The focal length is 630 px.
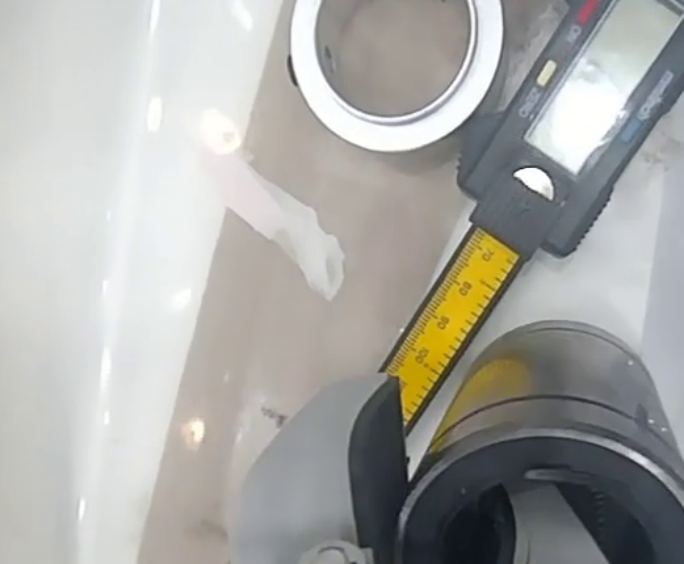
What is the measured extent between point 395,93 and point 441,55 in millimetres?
14

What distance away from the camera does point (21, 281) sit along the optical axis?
203mm

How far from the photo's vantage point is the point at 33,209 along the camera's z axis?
0.201 metres

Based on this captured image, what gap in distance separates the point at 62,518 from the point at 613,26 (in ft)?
0.671

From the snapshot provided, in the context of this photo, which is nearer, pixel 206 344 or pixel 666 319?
pixel 666 319

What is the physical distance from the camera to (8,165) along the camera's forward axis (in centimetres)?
20.4

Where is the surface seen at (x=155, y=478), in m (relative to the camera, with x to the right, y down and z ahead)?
(-0.056, 0.058, 0.189)

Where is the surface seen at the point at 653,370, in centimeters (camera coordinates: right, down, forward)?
(7.5, 2.0, 14.4)

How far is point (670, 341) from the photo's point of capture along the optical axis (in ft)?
0.470

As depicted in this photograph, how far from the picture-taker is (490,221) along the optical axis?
5.60 inches

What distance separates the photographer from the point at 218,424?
18.2 centimetres

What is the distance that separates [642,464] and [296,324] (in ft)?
0.341

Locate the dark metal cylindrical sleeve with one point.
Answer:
(570, 408)

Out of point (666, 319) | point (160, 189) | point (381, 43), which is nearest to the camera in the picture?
point (666, 319)

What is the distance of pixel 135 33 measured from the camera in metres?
0.190

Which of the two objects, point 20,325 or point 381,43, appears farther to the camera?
point 20,325

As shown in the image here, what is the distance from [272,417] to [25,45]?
0.124 meters

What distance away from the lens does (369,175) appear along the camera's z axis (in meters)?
0.168
